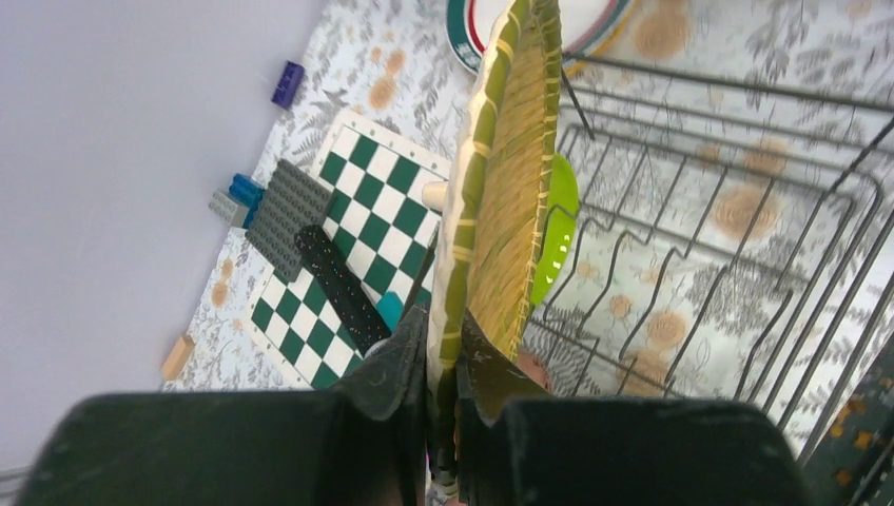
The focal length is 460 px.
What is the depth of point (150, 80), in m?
0.531
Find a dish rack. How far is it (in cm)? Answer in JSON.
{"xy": [737, 216], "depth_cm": 34.3}
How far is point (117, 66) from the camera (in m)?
0.500
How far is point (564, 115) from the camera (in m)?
0.427
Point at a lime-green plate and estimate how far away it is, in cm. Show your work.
Position in the image: (563, 197)
Endpoints: (547, 293), (569, 163)
Size in the image = √((569 - 547)² + (293 - 163)²) = 132 px
Real size ≈ 11.0 cm
Depth = focal length × real size / size in the image = 460 × 11.0 / 132 = 38.3 cm
